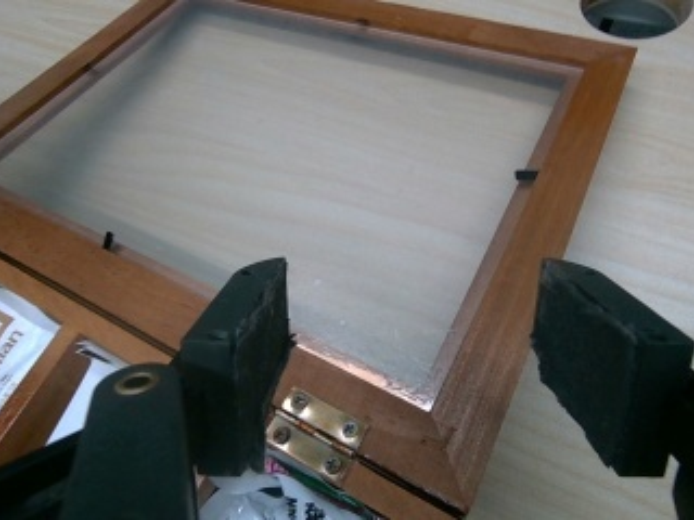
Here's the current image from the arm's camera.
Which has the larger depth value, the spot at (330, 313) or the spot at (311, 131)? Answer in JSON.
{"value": "spot at (311, 131)"}
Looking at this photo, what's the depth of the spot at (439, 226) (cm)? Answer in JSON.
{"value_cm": 19.6}
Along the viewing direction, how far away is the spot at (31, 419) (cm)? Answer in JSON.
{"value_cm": 14.7}
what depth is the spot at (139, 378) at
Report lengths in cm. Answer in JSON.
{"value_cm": 6.9}
